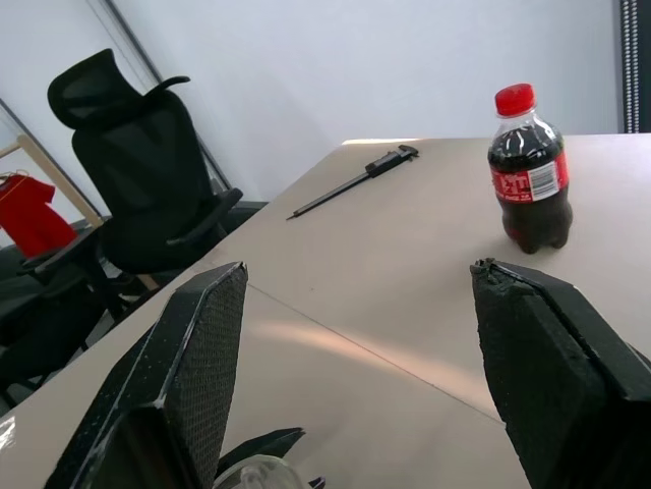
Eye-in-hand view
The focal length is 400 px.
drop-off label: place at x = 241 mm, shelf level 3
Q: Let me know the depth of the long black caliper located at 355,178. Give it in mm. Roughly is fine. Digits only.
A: 659
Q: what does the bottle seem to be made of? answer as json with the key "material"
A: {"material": "plastic"}
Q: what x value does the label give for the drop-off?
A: the label gives an x value of 241 mm.
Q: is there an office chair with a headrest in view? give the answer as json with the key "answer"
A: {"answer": "yes"}
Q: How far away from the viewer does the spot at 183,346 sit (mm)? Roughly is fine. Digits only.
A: 63
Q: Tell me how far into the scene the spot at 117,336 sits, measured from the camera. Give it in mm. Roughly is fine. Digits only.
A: 601
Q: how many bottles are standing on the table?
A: there is one bottle on the table.
